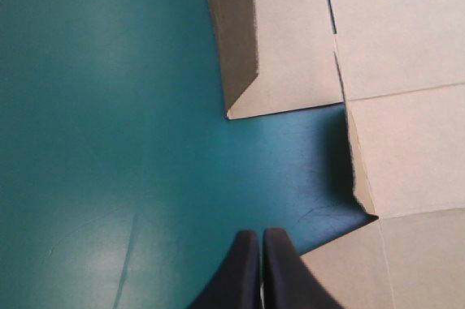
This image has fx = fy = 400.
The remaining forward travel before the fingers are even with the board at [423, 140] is 21 centimeters.
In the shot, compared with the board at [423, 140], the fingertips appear lower.
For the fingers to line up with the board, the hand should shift 13 centimeters to the right.
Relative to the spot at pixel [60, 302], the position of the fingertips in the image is higher.
